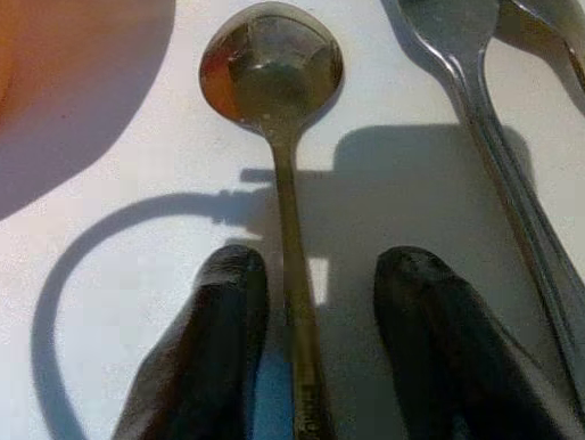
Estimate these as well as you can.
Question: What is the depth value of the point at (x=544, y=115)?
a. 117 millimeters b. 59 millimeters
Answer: a. 117 millimeters

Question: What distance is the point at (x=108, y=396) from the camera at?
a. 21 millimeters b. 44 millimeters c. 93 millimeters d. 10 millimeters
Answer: c. 93 millimeters

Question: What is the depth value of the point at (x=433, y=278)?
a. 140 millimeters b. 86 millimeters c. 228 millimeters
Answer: b. 86 millimeters

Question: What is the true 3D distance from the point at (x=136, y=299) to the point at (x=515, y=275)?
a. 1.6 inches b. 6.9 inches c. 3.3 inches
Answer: c. 3.3 inches

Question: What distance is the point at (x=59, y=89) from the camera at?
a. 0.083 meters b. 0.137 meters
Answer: b. 0.137 meters

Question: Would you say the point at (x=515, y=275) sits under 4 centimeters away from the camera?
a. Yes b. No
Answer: b. No

